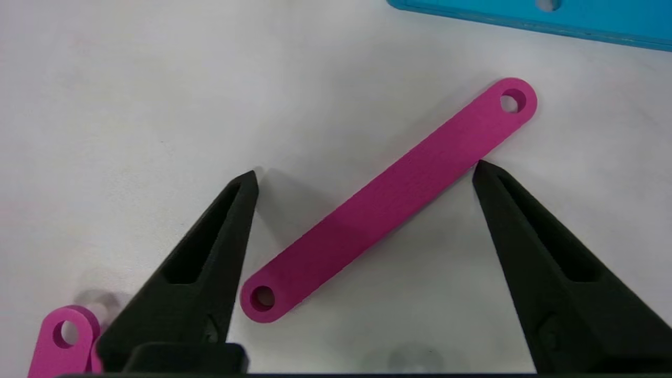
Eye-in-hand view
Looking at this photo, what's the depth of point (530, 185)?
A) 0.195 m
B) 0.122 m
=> B) 0.122 m
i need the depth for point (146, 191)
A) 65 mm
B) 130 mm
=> B) 130 mm
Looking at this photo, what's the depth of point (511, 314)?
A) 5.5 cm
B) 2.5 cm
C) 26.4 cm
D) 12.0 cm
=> D) 12.0 cm
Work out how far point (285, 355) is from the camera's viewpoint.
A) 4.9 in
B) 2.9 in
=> A) 4.9 in
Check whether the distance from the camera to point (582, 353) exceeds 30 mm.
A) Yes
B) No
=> A) Yes
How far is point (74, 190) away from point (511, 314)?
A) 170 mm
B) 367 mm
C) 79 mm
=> A) 170 mm
